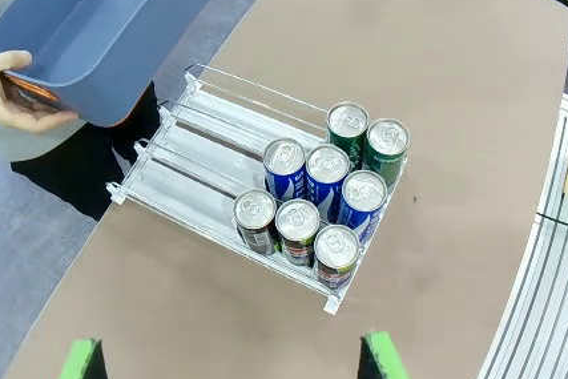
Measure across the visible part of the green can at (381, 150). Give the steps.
Real size ~ 4.9 cm
Edge pixels: (365, 146), (404, 157)
Size in the image = sqrt((404 - 365)**2 + (157 - 146)**2) = 41 px
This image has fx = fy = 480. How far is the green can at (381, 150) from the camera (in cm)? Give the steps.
Depth = focal length * real size / size in the image = 480 * 4.9 / 41 = 57.4 cm
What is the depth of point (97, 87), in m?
0.459
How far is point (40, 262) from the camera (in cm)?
168.3
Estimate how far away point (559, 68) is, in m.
0.714
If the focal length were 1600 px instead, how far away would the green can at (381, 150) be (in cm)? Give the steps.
Depth = focal length * real size / size in the image = 1600 * 4.9 / 41 = 191.2 cm
